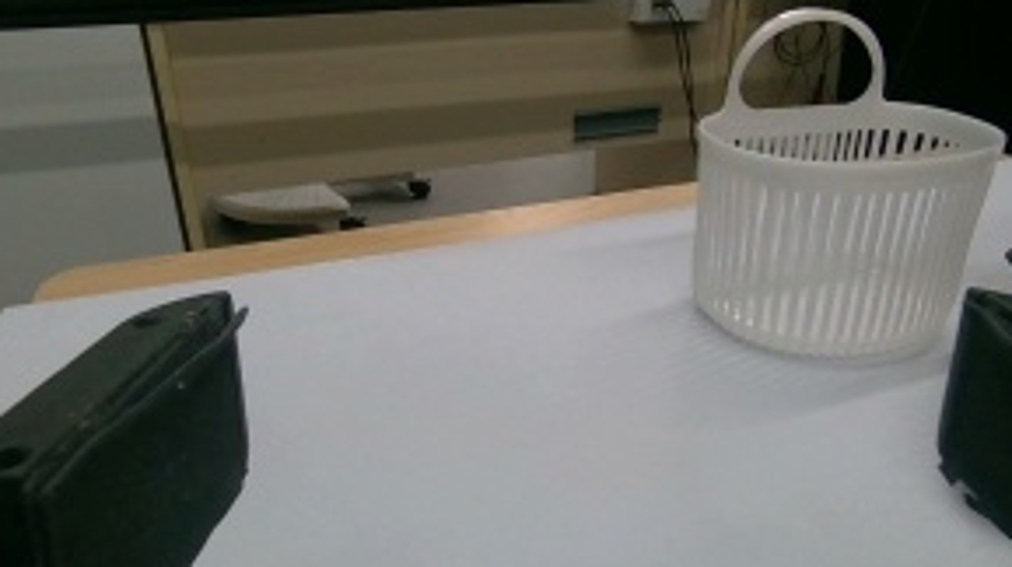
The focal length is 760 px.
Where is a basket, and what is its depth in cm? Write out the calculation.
Position in the image: (838, 183)
Edge pixels: (702, 149), (971, 230)
Size in the image = sqrt((971 - 702)^2 + (230 - 149)^2) = 281 px
Actual size: about 11.9 cm
Distance = focal length * actual size / size in the image = 760 * 11.9 / 281 = 32.2 cm
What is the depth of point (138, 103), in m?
1.28
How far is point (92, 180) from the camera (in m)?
1.30
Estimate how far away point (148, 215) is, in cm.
135.3
